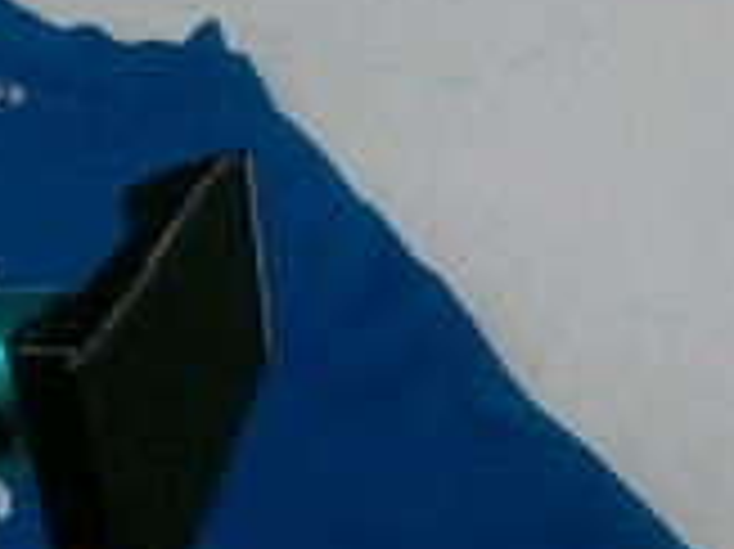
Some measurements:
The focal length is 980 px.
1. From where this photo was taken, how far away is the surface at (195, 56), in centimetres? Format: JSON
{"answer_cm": 30}
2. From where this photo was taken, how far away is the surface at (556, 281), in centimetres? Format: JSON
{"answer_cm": 23}
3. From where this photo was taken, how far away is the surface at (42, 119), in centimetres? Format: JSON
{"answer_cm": 30}
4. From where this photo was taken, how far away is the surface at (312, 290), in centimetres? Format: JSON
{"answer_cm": 23}
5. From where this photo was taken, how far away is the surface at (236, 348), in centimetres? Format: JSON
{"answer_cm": 10}
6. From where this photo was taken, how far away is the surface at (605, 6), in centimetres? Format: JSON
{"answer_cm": 30}
